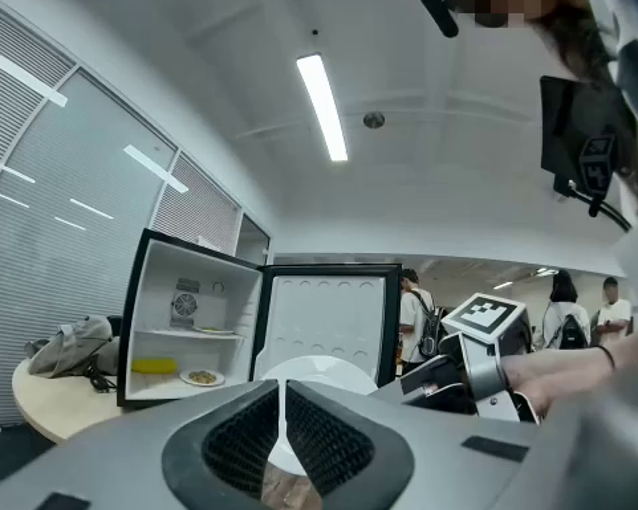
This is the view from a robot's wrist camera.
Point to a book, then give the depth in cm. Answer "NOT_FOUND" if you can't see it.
NOT_FOUND
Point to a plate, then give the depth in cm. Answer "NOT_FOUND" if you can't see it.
[320, 368], 21.8 centimetres
